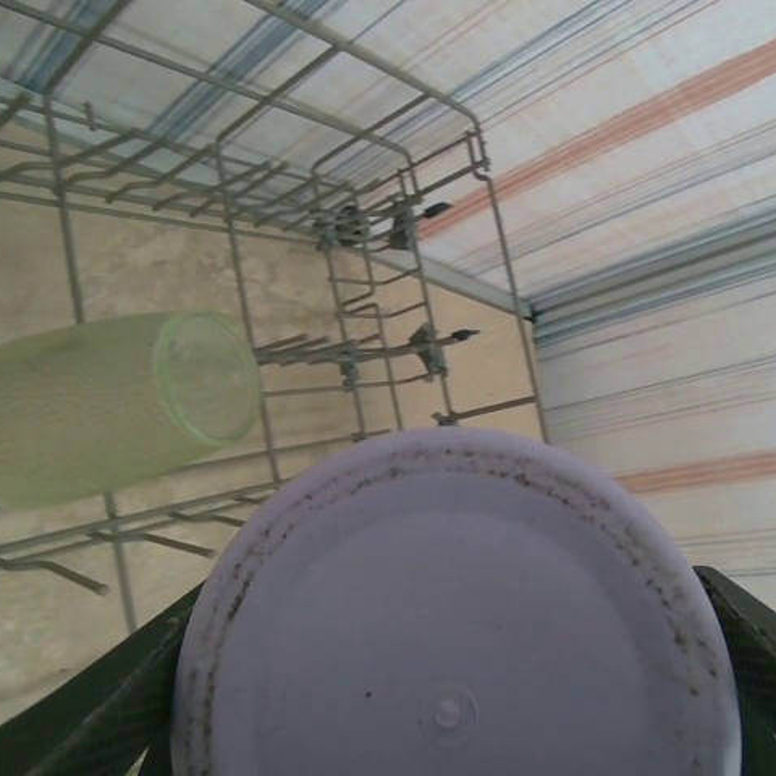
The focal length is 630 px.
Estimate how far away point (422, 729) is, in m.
0.077
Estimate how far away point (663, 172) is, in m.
0.601
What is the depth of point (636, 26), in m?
0.421
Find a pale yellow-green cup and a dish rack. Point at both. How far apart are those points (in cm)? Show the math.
Pale yellow-green cup: at (83, 411), depth ≈ 23.9 cm
Dish rack: at (96, 165), depth ≈ 40.0 cm
Difference in the image plane ≈ 17.3 cm
Depth difference = 40.0 - 23.9 = 16.1 cm
Distance = sqrt(difference in the image plane^2 + depth difference^2) = sqrt(17.3^2 + 16.1^2) = 23.6 cm
